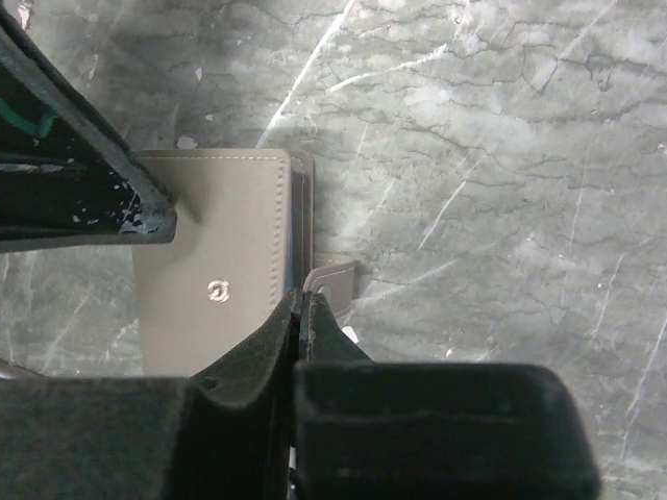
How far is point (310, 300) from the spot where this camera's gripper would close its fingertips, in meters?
0.009

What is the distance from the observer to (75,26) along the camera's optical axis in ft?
0.613

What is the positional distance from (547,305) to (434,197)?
62 mm

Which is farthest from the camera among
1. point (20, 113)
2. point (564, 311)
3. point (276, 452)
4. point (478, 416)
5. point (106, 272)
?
point (106, 272)

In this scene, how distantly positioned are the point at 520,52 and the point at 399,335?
0.118 m

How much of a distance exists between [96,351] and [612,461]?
9.31 inches

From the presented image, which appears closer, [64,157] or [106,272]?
[64,157]

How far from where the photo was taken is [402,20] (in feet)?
0.545

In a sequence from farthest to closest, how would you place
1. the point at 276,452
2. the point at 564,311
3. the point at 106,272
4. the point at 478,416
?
the point at 106,272 → the point at 564,311 → the point at 276,452 → the point at 478,416

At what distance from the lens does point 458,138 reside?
0.171m

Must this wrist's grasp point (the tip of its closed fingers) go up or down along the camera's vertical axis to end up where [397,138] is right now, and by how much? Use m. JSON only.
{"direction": "up", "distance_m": 0.061}

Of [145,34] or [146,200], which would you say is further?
[145,34]

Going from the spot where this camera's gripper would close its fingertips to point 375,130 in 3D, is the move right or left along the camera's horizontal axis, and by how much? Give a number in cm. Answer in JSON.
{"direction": "right", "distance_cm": 2.5}

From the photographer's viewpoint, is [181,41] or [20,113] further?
[181,41]

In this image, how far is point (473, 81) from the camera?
6.56 inches

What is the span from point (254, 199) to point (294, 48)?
0.206ft

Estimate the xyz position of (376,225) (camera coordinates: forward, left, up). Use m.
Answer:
(0.183, -0.017, 0.010)

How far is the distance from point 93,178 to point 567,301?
174 mm

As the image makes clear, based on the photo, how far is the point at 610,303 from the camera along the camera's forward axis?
175mm

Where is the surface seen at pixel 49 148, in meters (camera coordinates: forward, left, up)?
(0.125, 0.081, 0.029)

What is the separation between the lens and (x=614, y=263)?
172mm

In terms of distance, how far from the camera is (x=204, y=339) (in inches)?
7.10

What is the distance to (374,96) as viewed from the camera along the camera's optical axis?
17.3 centimetres

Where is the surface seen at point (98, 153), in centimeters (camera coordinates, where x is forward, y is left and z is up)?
(13.2, 7.0, 2.9)

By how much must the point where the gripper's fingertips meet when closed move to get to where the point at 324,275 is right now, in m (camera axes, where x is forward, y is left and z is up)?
(0.017, -0.006, 0.009)

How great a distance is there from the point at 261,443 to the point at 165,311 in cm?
14.2

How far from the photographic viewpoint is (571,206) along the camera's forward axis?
0.170 metres
